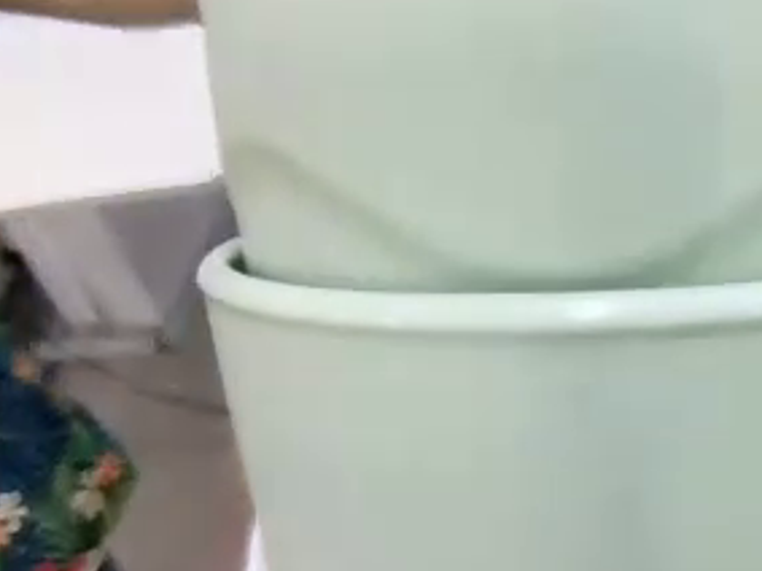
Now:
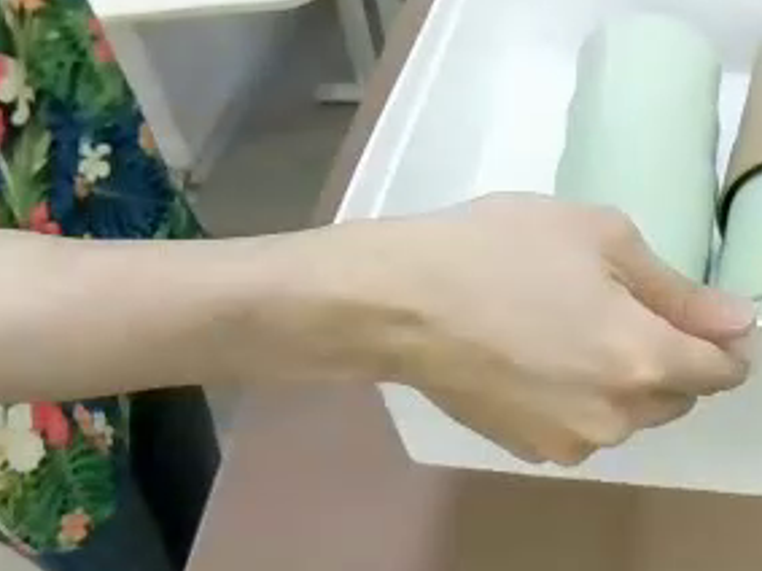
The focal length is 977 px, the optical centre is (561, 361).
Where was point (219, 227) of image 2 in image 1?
[199, 392]
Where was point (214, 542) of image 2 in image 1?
out of view
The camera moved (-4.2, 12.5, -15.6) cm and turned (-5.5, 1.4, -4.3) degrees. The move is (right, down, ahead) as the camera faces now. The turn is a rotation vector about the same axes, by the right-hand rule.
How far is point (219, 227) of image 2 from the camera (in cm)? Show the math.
Same point in image 1: (199, 392)
Lens distortion: too large to triangulate
Depth by eye ≈ 218.6 cm
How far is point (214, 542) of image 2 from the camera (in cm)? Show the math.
Same point in image 1: out of view, so can't triangulate
Depth by eye ≈ 64.5 cm
